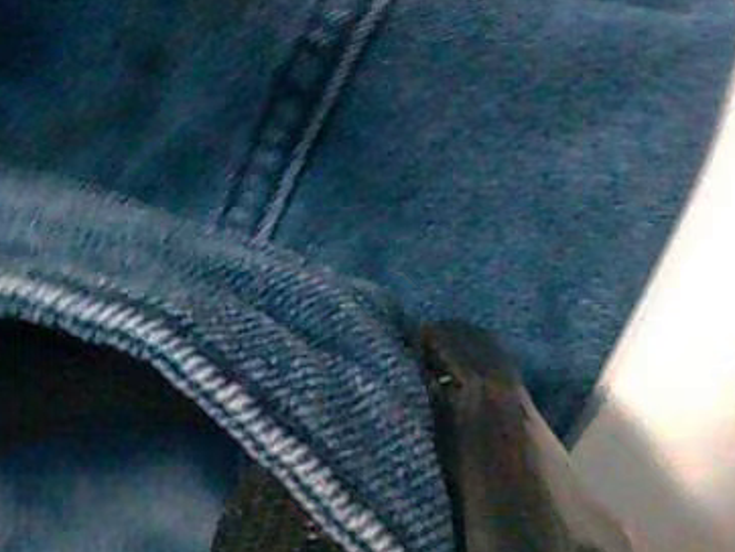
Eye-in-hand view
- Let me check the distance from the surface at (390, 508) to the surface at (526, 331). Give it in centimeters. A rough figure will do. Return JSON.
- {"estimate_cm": 6}
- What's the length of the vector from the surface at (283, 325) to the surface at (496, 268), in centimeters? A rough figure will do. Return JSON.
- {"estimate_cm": 6}
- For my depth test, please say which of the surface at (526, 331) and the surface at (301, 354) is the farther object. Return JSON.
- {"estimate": "surface at (526, 331)"}
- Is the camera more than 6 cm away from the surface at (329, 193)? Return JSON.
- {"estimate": true}
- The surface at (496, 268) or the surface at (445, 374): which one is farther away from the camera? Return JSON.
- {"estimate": "surface at (496, 268)"}
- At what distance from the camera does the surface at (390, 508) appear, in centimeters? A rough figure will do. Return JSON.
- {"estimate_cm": 6}
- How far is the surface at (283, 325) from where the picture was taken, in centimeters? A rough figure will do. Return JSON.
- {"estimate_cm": 7}
